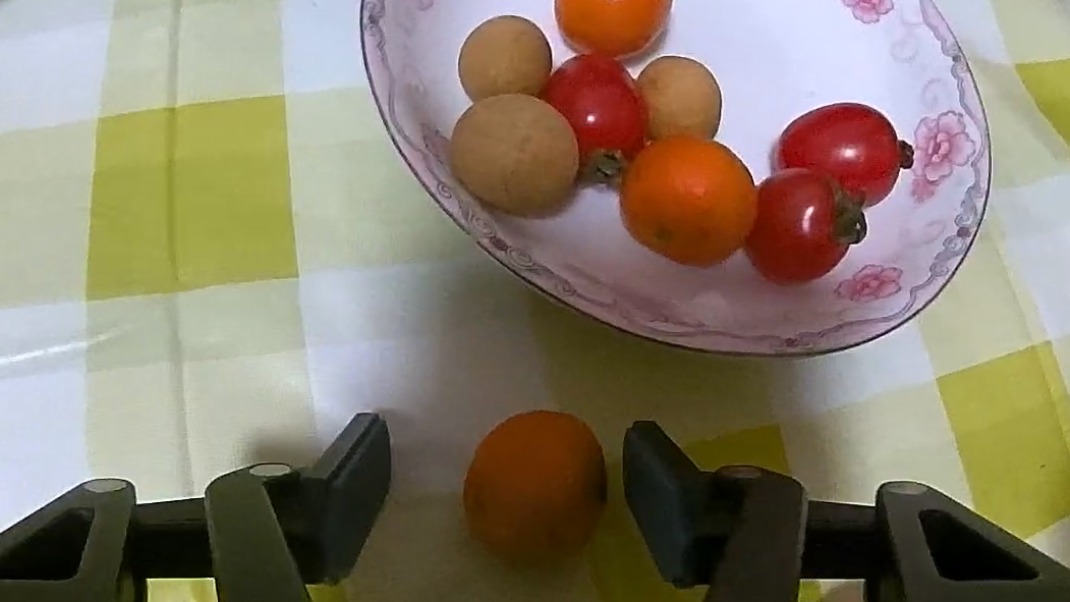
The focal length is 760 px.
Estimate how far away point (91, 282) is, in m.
0.170
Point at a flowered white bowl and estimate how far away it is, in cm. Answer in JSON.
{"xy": [795, 7], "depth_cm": 23.5}
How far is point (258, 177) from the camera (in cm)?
19.0
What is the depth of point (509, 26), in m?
0.186
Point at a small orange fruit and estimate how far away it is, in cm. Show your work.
Position in the image: (687, 196)
Opposite edges: (628, 168), (749, 228)
Size in pixels = √((749 − 628)² + (228 − 168)²) = 135 px
Real size ≈ 3.2 cm
Depth = focal length × real size ÷ size in pixels = 760 × 3.2 ÷ 135 = 18.0 cm
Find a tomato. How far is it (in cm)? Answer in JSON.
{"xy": [846, 141], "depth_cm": 18.5}
